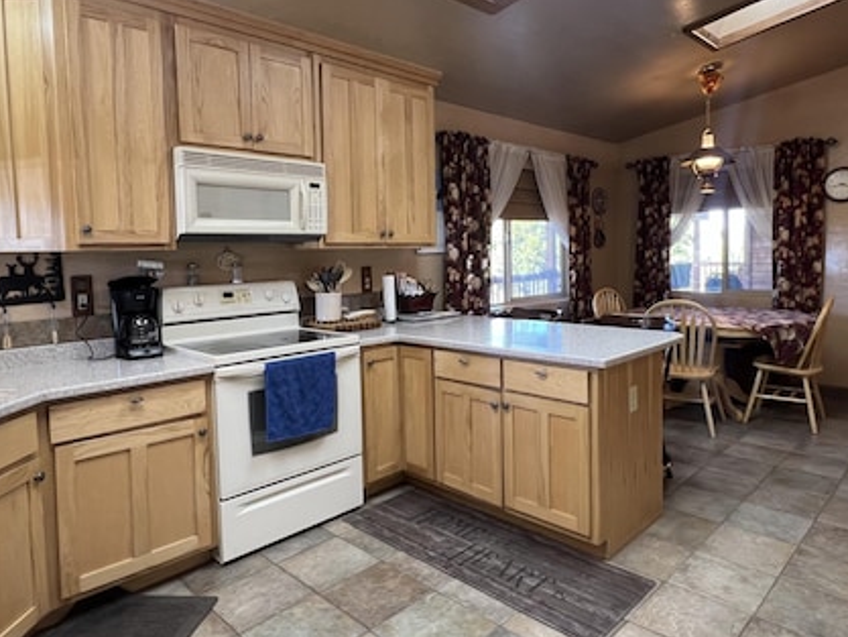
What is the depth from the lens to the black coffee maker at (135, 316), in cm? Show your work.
Edges: (133, 274), (142, 358)
Real size across the view ≈ 34.8 cm
Size in the image = √((142 - 133)² + (358 - 274)²) = 84 px
Focal length ≈ 560 px
Depth = focal length · real size / size in the image = 560 · 34.8 / 84 = 232.0 cm
